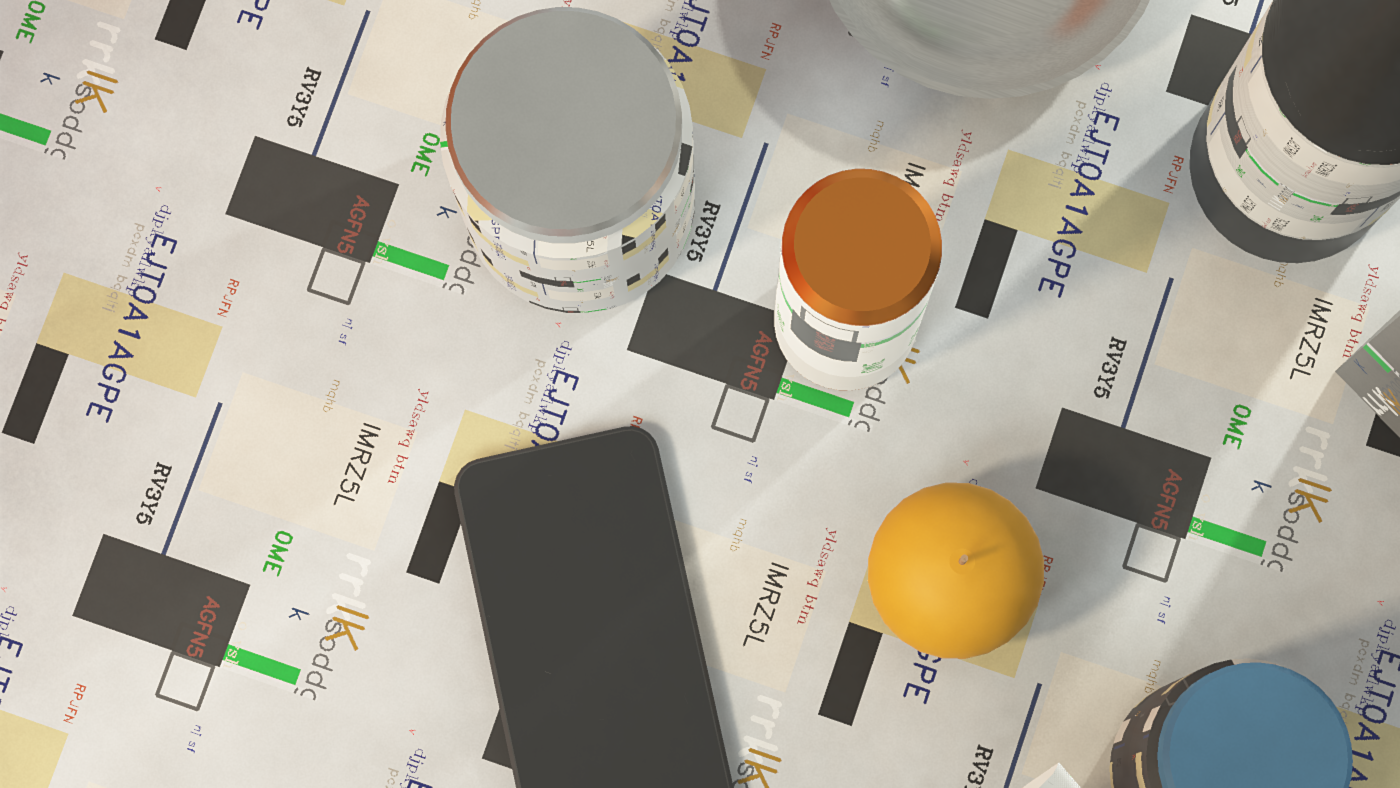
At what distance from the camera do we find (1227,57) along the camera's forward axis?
1.115m

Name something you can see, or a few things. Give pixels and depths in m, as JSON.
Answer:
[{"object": "jar", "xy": [571, 159], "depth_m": 0.984}]

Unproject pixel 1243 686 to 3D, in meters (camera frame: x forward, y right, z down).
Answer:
(0.956, 0.176, 0.095)

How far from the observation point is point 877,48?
1088mm

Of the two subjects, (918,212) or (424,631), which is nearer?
(918,212)

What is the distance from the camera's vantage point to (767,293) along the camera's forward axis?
1100mm

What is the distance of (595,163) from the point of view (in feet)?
3.228

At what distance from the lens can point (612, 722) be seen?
1.066m

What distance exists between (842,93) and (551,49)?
0.161 m

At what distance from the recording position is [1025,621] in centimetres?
104.2

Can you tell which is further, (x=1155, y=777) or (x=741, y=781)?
(x=741, y=781)

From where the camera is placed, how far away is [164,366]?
43.20 inches

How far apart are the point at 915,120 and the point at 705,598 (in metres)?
0.197

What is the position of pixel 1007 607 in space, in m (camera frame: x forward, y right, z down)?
(1.030, 0.108, 0.075)

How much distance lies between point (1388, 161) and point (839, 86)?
240mm

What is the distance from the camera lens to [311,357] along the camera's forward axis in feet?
3.600

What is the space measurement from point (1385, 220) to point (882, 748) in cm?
27.4
